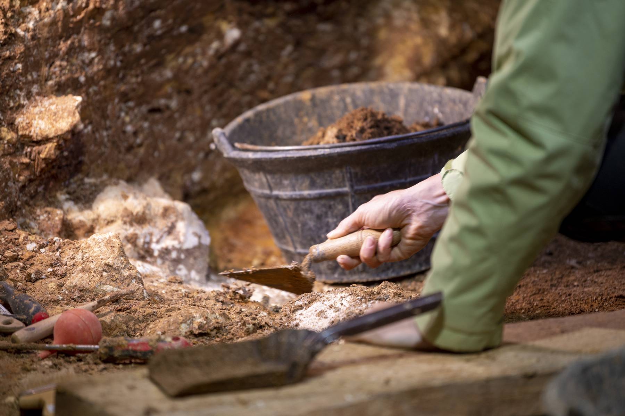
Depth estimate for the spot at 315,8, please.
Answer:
59.4 in
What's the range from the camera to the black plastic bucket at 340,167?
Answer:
42.3 in
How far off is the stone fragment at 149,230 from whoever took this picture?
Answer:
45.7 in
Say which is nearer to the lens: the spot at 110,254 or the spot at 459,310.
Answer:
the spot at 459,310
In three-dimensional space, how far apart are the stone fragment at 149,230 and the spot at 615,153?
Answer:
27.6 in
